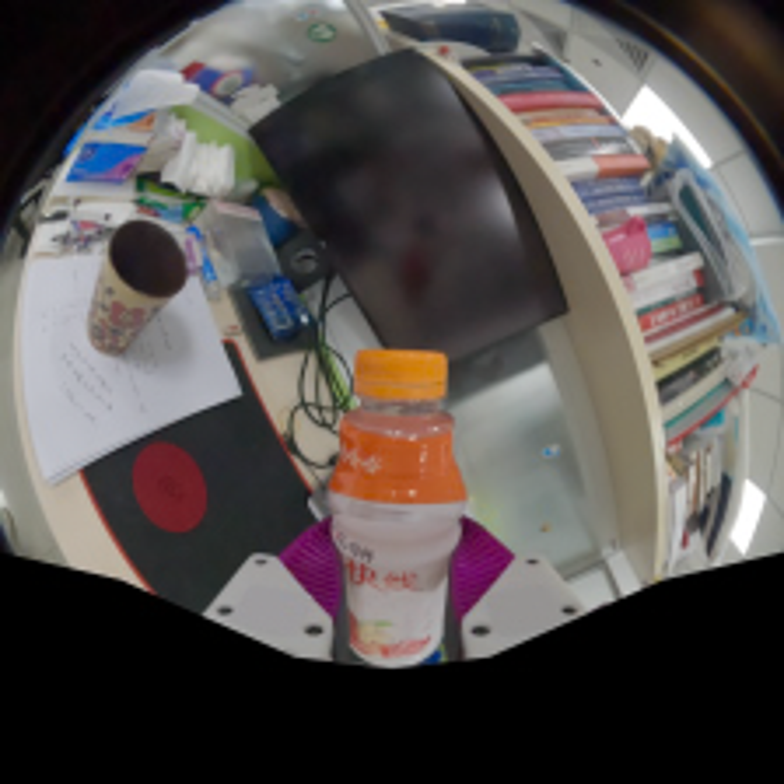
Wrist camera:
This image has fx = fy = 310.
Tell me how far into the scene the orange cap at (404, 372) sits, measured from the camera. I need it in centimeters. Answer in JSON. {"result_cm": 10}
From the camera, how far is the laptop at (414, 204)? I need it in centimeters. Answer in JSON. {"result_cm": 39}
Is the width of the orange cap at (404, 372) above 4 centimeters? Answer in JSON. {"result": false}
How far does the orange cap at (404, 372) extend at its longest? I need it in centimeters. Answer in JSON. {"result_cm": 3}
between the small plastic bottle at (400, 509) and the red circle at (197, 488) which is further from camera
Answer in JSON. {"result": "red circle"}
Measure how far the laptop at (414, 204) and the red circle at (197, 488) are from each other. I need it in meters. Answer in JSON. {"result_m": 0.46}
